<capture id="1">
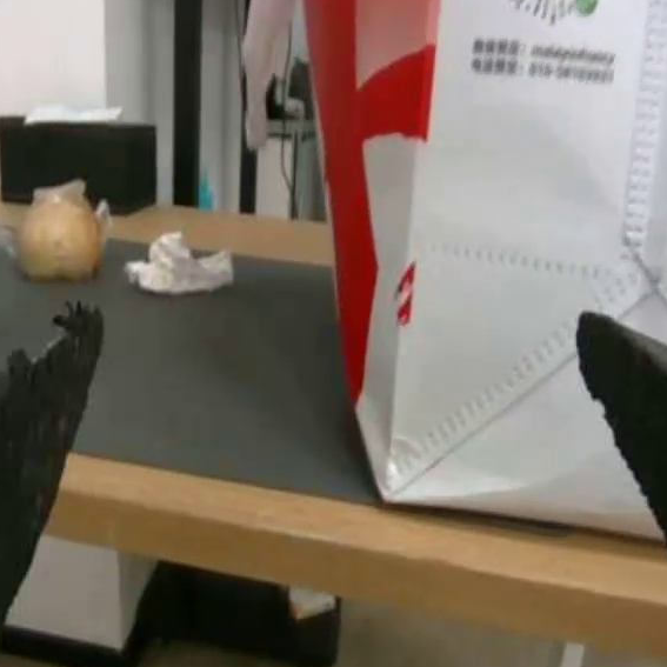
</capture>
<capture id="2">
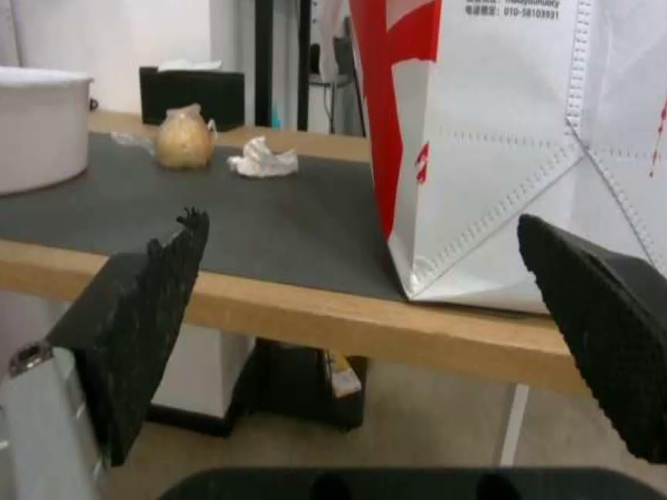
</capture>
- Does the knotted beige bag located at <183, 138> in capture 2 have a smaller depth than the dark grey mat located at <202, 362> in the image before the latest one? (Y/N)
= N
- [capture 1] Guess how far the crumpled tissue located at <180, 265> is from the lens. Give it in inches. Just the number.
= 21.0
